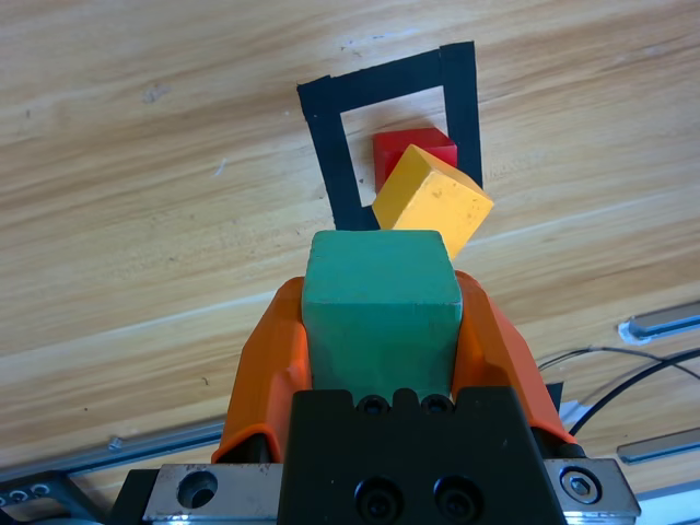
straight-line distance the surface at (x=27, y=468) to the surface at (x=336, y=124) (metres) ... 0.41
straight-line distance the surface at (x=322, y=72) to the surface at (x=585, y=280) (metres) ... 0.26
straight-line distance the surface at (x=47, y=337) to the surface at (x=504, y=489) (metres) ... 0.35
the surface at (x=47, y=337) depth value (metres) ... 0.32
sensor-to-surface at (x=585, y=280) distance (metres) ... 0.34
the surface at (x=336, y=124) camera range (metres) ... 0.26
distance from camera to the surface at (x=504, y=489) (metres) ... 0.06
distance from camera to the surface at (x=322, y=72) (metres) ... 0.24
